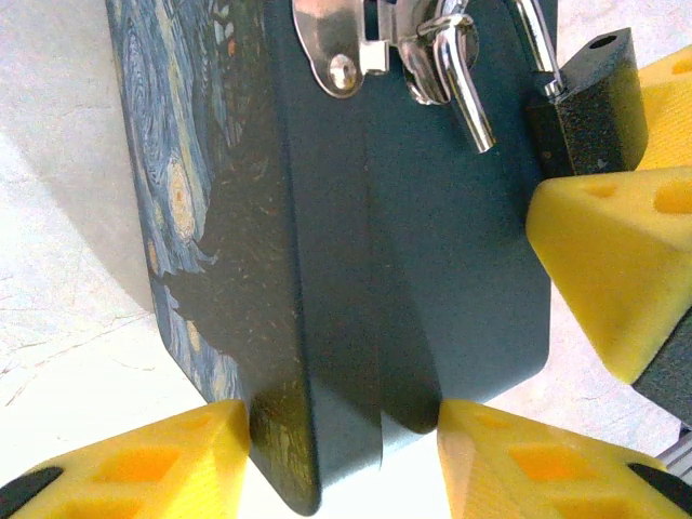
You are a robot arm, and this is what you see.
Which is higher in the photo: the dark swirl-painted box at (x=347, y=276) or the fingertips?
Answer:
The dark swirl-painted box at (x=347, y=276)
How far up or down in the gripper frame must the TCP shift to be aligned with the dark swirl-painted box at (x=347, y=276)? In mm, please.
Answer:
Up by 39mm
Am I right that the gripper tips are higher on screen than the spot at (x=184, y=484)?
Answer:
Yes
